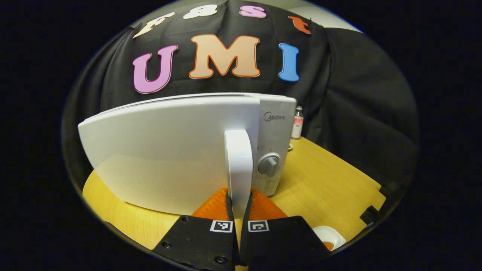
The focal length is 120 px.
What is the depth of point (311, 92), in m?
0.644
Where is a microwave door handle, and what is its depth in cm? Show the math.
Position in the image: (238, 165)
Endpoints: (228, 174), (252, 172)
Apparent size = √((252 − 228)² + (174 − 172)²) = 24 px
True size ≈ 2.0 cm
Distance from the camera = focal length × true size / apparent size = 120 × 2.0 / 24 = 10.0 cm
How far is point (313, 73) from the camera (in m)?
0.572
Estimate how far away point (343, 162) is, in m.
0.349
